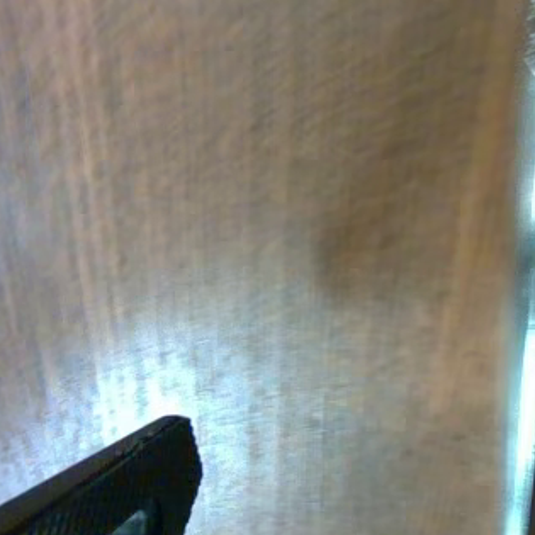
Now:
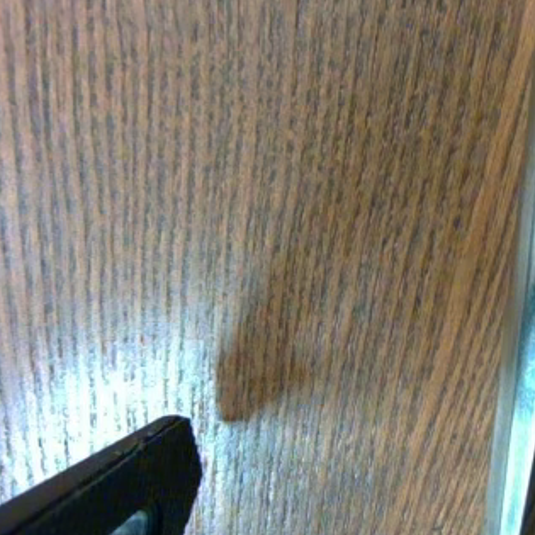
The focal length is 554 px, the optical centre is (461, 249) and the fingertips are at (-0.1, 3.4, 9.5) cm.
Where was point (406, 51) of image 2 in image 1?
[408, 19]
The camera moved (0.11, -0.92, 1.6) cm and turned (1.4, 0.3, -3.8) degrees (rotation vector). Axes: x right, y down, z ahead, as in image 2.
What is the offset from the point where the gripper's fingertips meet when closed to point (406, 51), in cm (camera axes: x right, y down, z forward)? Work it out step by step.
In image 1: (408, 19)
Lens distortion: small
Corrected for the turn = (408, 19) rotated by (-1.4, -0.3, 3.8) degrees = (420, 32)
Disparity in y = 32 - 51 = -19 px
Pixels from centre = 32 - 249 = -217 px
Depth = (focal length × move down - pixels from centre × move ahead) / disparity = (554 × (-0.92) - (-217) × 1.6) / (-19) = (-509.68 - (-347.2)) / (-19) = -162.48 / (-19) = 8.6 cm
Right of the camera = (x - centre x) × depth / focal length = (406 - 461) × 8.6 / 554 = -0.9 cm
Down from the camera = (y - centre y) × depth / focal length = (51 - 249) × 8.6 / 554 = -3.1 cm
From the fingertips = (right, down, depth) - fingertips = (-0.9, -3.1, 8.6) - (-0.1, 3.4, 9.5) = (-0.8, -6.5, -0.9) cm
Is that point where the fingertips would close? no
